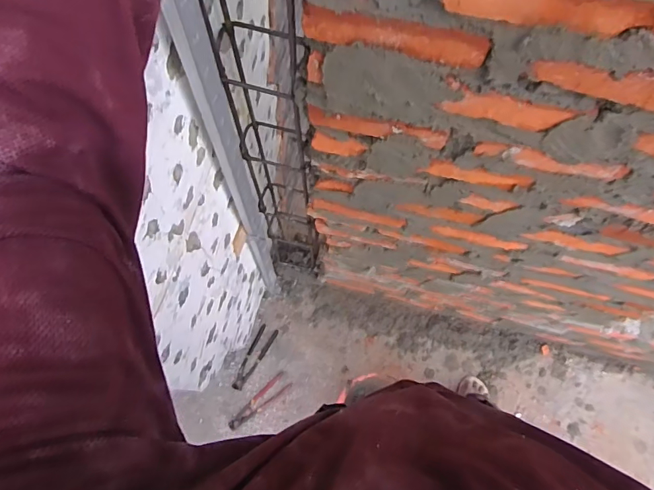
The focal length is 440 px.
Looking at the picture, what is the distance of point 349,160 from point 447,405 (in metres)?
0.41

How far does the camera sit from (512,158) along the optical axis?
584mm

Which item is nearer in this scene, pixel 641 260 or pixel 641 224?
pixel 641 224

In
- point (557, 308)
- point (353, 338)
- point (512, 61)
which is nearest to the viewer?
point (512, 61)

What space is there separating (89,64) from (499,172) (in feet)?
1.76

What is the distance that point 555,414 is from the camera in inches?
54.51

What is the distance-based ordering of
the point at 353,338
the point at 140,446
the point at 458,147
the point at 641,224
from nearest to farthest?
1. the point at 140,446
2. the point at 458,147
3. the point at 641,224
4. the point at 353,338

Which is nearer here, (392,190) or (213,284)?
(392,190)

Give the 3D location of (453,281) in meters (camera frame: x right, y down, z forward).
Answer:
(0.310, 0.090, 1.086)

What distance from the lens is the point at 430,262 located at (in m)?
1.01

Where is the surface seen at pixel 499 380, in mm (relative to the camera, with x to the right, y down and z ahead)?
(553, 436, 1425)

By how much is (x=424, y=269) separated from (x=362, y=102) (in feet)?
1.99

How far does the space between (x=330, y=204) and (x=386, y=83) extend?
1.255 ft

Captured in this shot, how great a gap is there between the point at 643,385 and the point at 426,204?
1.19 m

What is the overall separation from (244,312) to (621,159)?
38.25 inches

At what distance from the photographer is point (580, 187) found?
1.987ft

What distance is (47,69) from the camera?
0.20m

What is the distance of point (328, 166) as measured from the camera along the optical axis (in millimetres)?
740

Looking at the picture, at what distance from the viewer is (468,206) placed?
737 mm

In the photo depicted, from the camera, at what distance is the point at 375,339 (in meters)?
1.46

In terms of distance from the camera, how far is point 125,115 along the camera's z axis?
243 millimetres

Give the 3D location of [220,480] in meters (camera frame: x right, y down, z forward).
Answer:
(-0.053, 0.117, 0.221)

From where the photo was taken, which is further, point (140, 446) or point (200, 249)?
point (200, 249)
